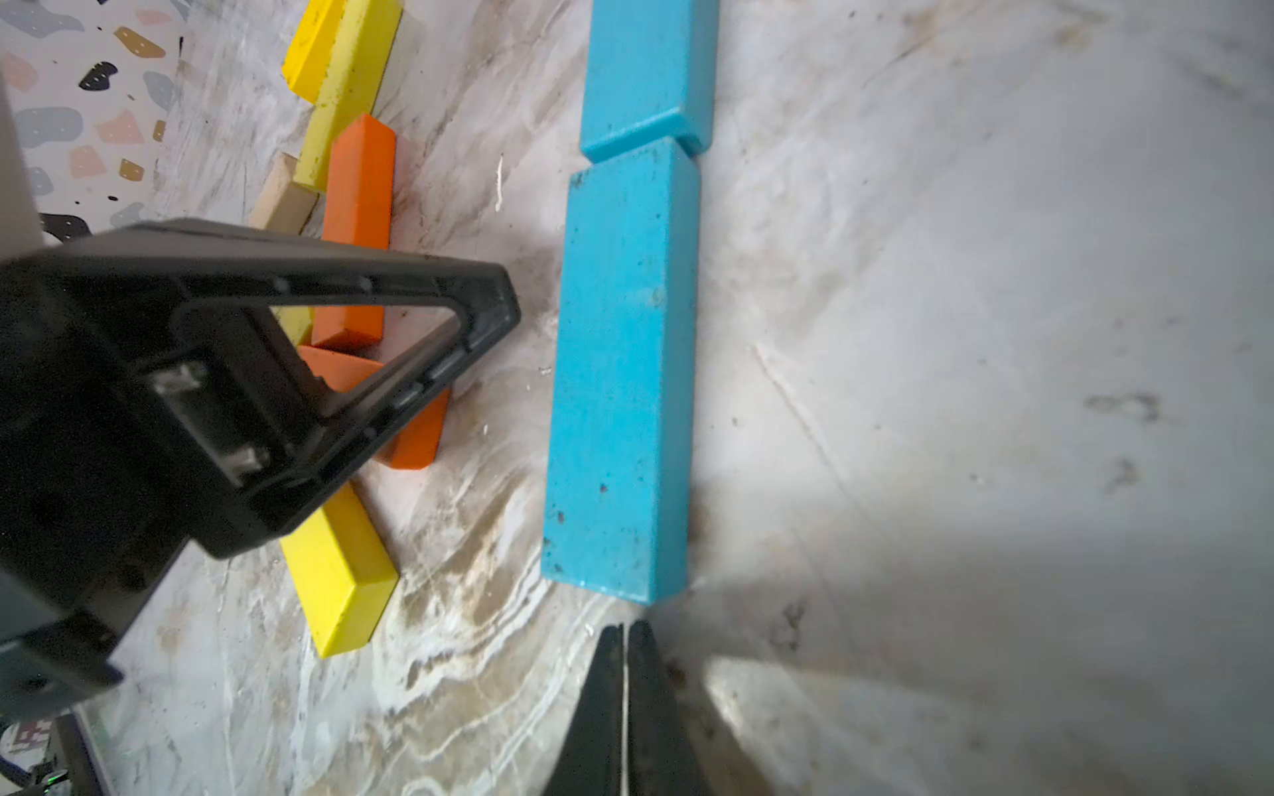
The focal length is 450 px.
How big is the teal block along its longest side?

8.7 centimeters

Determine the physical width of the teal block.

3.1 centimeters

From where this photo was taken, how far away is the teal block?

9.2 centimeters

